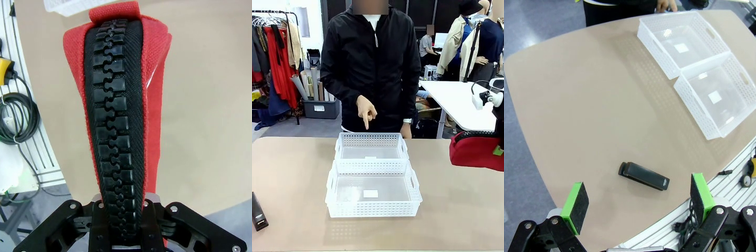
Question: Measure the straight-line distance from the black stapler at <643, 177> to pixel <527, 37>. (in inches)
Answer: 71.4 inches

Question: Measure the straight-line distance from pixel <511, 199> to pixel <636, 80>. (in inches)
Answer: 48.6 inches

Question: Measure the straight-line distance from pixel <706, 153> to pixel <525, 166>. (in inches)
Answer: 47.9 inches

